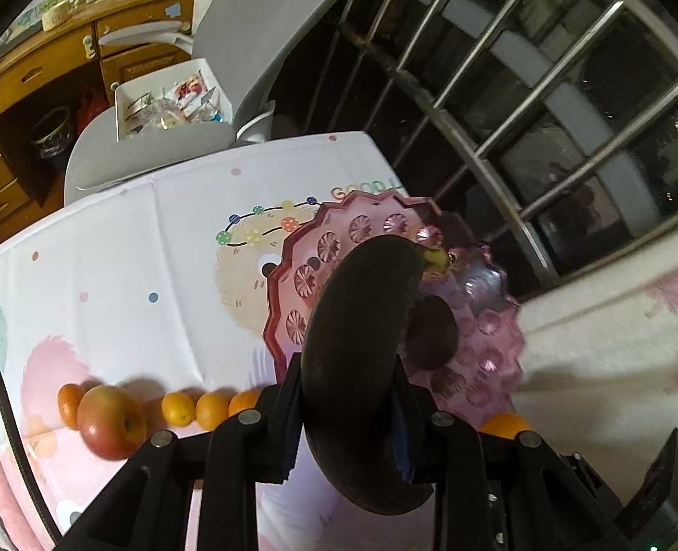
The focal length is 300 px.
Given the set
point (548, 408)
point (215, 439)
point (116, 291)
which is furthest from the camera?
point (548, 408)

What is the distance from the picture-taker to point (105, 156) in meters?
0.26

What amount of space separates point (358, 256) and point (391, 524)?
0.31 meters

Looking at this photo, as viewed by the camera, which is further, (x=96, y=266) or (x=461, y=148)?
(x=461, y=148)

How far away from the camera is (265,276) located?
300mm

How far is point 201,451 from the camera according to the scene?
2.57 inches

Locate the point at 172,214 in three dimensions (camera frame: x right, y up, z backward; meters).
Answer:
(-0.189, 0.071, -0.294)

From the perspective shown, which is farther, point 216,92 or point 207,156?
point 216,92

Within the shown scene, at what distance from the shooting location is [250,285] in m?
0.29

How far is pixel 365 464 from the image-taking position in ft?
0.28

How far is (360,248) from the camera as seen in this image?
0.11 m

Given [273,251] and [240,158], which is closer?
[273,251]

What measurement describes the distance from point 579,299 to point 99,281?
493 mm

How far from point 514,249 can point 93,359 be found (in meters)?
0.57

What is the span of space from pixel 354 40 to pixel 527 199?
0.49 m

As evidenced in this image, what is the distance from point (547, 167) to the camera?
12.83 inches

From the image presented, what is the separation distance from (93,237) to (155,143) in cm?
14.0

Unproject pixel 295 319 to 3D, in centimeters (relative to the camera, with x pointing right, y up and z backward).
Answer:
(-3.5, -3.6, -23.8)

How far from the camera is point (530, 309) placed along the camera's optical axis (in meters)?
0.28

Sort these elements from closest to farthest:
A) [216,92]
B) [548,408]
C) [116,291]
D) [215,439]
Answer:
[215,439], [116,291], [548,408], [216,92]

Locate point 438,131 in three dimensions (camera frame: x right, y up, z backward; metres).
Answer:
(0.170, 0.248, -0.446)

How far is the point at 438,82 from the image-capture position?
1.334ft

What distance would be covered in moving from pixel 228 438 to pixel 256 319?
0.22m
